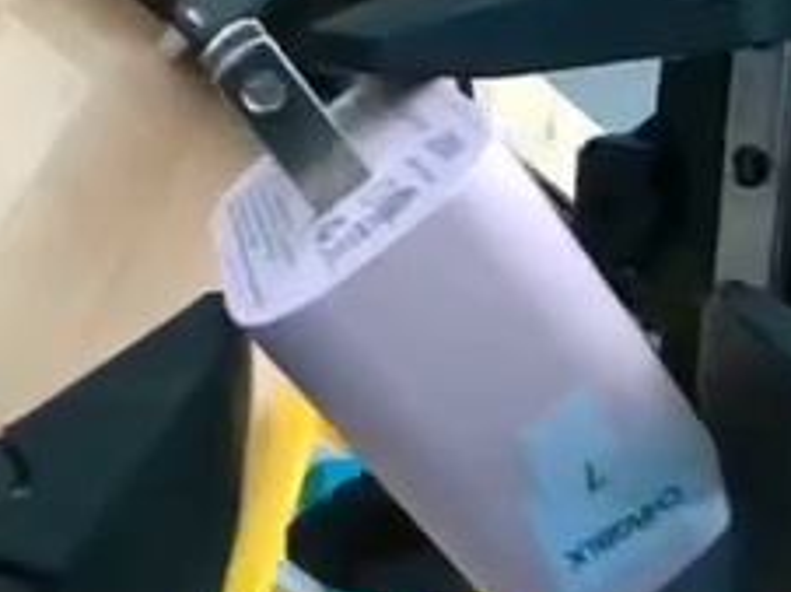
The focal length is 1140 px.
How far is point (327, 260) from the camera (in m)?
0.108
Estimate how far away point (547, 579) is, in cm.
11.4
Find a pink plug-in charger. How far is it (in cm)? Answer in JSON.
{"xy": [425, 299], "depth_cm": 10.6}
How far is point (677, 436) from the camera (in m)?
0.114
